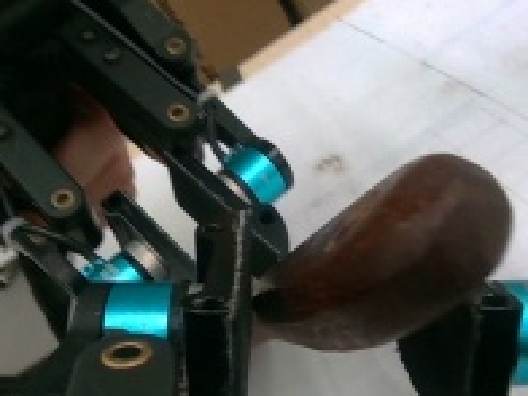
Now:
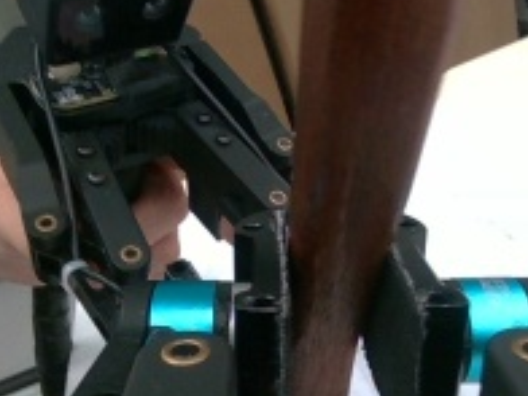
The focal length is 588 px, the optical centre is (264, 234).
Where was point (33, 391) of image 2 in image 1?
hidden
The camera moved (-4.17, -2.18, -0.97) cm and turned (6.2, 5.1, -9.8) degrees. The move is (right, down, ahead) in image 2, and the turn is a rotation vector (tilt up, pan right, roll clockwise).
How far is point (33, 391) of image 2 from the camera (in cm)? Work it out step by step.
In image 1: hidden, so can't triangulate
Estimated depth ≈ 139.4 cm
